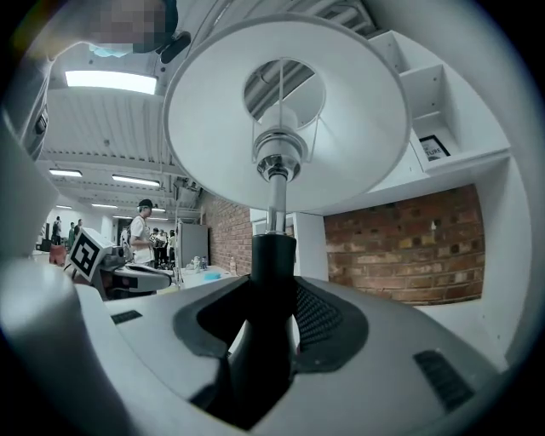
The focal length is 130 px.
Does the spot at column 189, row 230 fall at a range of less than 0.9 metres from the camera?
No
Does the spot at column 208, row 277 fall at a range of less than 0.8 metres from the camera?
No
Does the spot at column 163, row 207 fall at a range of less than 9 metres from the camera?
Yes
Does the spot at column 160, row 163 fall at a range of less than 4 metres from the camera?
Yes
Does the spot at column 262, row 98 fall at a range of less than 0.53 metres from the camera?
No
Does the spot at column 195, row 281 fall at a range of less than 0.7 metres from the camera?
No
